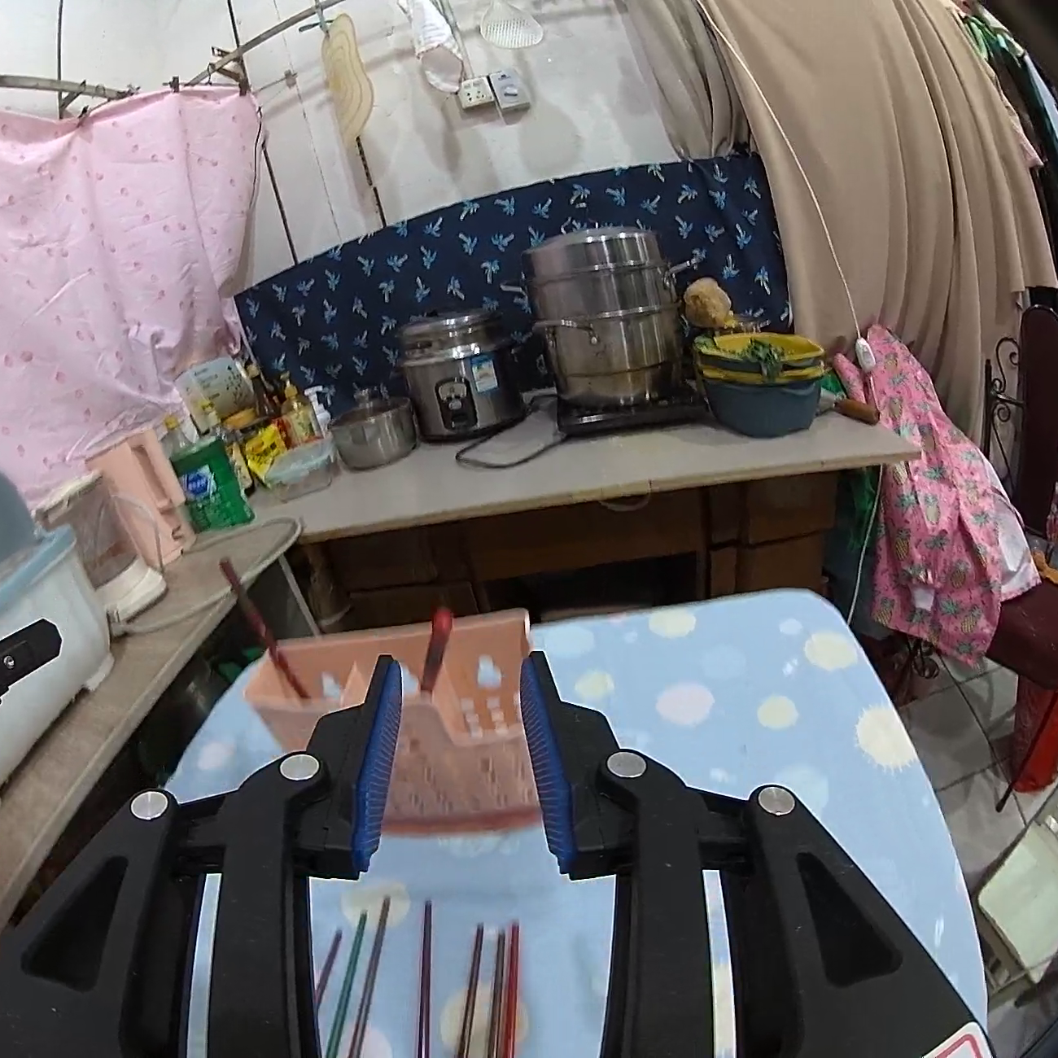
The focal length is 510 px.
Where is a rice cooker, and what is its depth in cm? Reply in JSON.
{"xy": [463, 391], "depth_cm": 97.2}
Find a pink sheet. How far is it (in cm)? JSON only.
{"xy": [79, 306], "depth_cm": 71.7}
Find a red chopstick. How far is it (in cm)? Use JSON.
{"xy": [228, 570], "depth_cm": 33.5}
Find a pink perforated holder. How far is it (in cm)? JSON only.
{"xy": [463, 773], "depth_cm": 29.4}
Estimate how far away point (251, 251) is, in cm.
122.1
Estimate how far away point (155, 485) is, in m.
0.757
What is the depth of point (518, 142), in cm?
97.8
